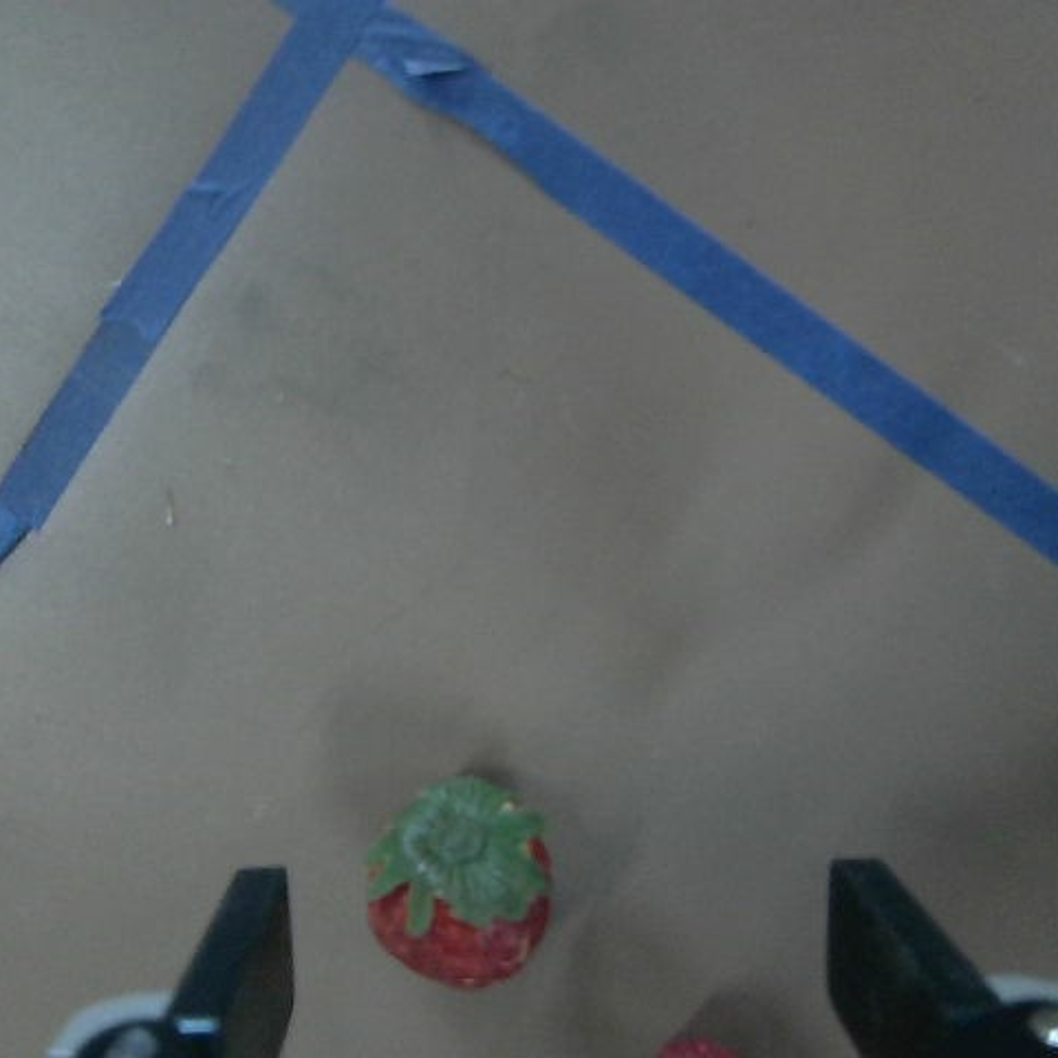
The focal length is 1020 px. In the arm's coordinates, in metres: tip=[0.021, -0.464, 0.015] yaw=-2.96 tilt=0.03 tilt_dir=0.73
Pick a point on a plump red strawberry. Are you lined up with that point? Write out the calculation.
Plump red strawberry: pixel (461, 869)
Spot straight below the gripper: (553, 883)
Gap right in the image ≈ -0.015 m
Gap up in the image ≈ 0.005 m
Image right, in the arm's axes = (cos(yaw), sin(yaw)) = (cos(-2.96), sin(-2.96)) = (-0.984, -0.181)
Image up, in the arm's axes = (-sin(yaw), cos(yaw)) = (0.181, -0.984)
Move = gap right × image right + gap up × image up = -0.015 × (-0.984, -0.181) + 0.005 × (0.181, -0.984) = (0.016, -0.002) m
Goal = tip + move = (0.021, -0.464) + (0.016, -0.002) = (0.037, -0.466) m
Length of the move = √(0.016² + (-0.002)²) = 0.016 m
Lined up (within 0.02 m)? 0.016 < 0.02, so yes
